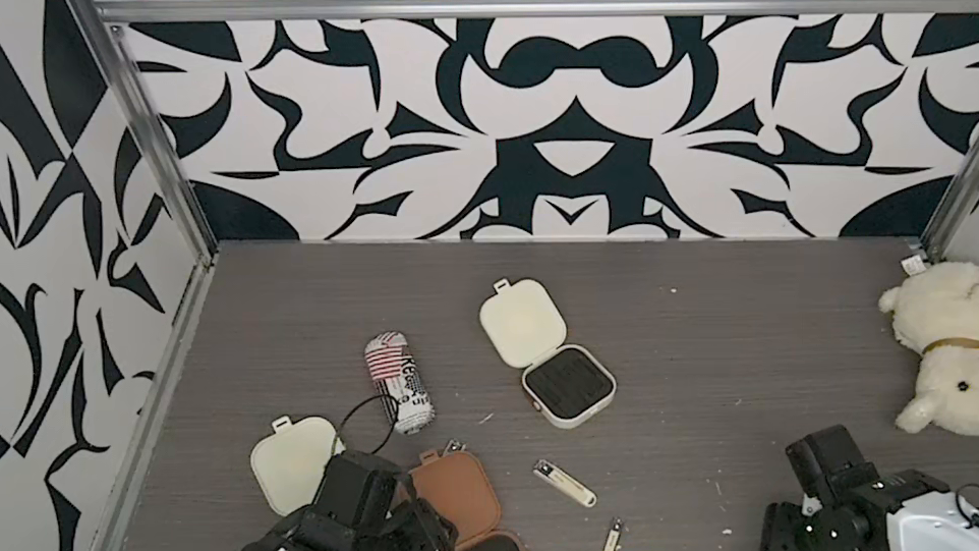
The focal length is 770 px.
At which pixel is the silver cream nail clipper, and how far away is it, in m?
(564, 482), 0.964 m
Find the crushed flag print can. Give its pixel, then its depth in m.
(388, 359), 1.050 m
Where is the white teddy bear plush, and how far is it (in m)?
(953, 316), 1.030 m
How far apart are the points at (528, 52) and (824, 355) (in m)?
0.584
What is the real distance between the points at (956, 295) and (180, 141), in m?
1.114
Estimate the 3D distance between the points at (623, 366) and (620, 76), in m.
0.397
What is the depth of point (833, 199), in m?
1.214
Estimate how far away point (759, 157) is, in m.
1.158
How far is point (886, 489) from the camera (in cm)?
65.6
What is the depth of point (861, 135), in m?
1.133
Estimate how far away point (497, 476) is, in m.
0.968
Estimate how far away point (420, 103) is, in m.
1.078
